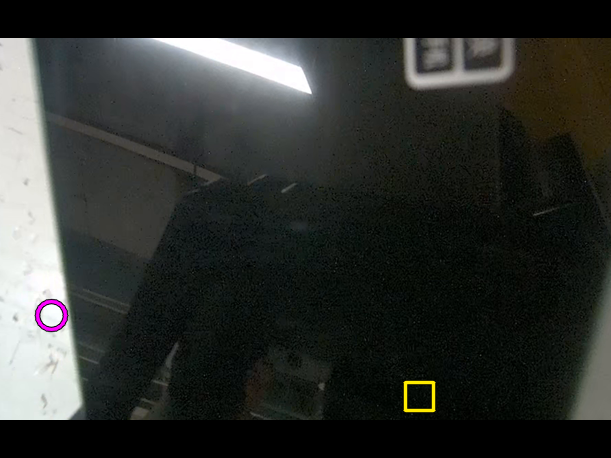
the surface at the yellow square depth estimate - 6.9 centimetres.
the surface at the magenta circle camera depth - 12.7 centimetres.
